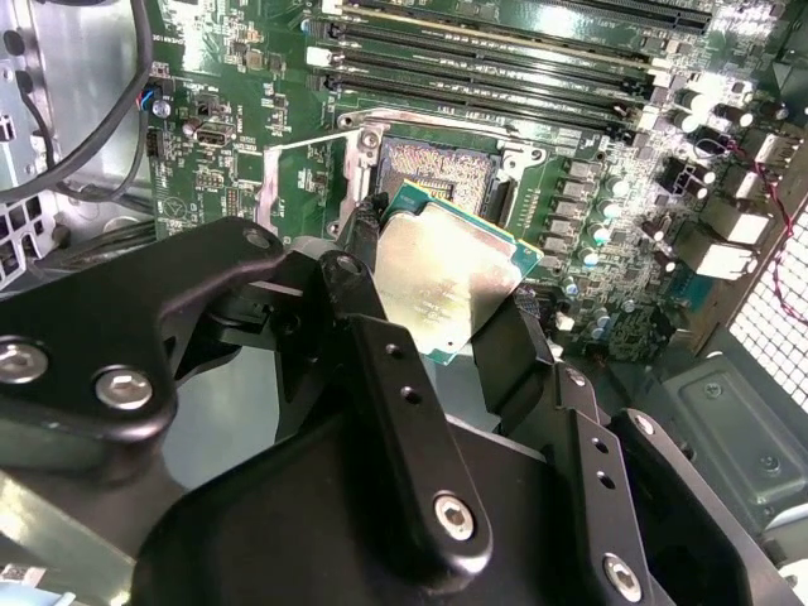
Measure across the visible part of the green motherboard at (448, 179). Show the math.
Actual span ≈ 29.8 cm
Edge pixels: (153, 179), (754, 179)
Apparent span = 754 − 153 = 601 px
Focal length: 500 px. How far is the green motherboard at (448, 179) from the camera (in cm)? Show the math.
Distance from the camera = focal length × actual span / apparent span = 500 × 29.8 / 601 = 24.8 cm
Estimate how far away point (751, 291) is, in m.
0.248
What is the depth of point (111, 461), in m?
0.061
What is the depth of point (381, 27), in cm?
21.4
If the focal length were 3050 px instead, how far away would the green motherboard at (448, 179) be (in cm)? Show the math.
Distance from the camera = focal length × actual span / apparent span = 3050 × 29.8 / 601 = 151.2 cm
